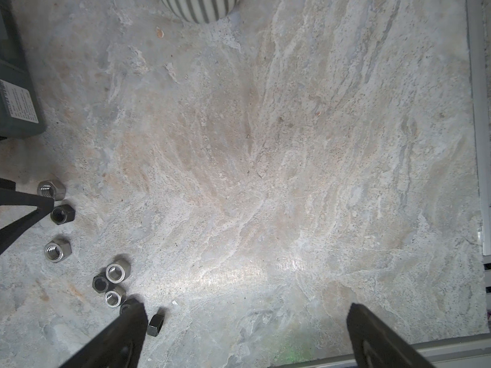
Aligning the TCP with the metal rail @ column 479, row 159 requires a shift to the right.
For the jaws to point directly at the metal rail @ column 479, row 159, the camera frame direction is up.
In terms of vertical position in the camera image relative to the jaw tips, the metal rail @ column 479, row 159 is further up.
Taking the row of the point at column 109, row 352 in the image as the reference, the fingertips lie above it.
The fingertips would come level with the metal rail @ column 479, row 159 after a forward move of 0.17 metres.
